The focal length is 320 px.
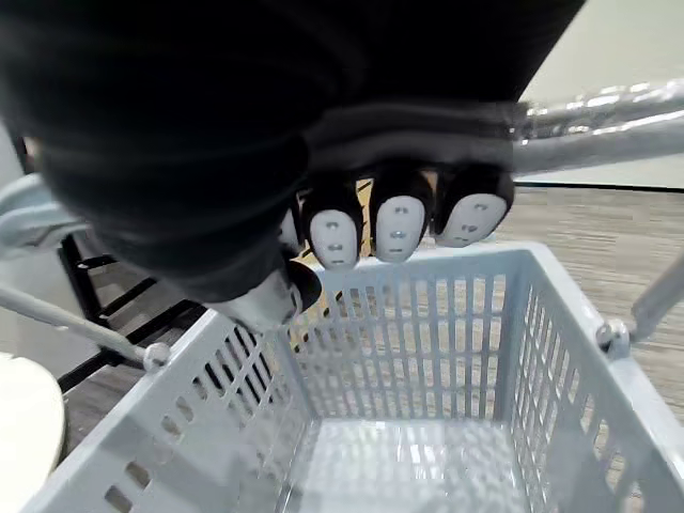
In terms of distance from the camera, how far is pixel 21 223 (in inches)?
2.60

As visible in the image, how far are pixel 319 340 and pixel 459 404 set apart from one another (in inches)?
6.24

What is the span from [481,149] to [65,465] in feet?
0.743

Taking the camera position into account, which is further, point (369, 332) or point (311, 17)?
point (369, 332)

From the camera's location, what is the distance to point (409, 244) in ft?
0.306

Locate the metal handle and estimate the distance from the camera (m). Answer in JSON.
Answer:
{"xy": [610, 100], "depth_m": 0.073}

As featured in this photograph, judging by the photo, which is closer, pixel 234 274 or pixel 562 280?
pixel 234 274

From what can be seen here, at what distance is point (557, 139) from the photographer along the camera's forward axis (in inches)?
2.98

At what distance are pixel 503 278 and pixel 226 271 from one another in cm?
27.6

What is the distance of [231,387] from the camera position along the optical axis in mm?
264

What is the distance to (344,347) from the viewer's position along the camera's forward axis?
327 mm

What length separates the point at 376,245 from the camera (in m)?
0.099

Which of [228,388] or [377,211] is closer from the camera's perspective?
[377,211]

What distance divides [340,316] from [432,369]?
10.7cm

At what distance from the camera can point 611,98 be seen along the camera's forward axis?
7.3 cm

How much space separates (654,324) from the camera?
152 mm

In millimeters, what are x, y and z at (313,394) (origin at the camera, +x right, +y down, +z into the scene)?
(-24, 139, 358)

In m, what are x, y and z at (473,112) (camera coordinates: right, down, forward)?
(0.029, -0.033, 0.068)
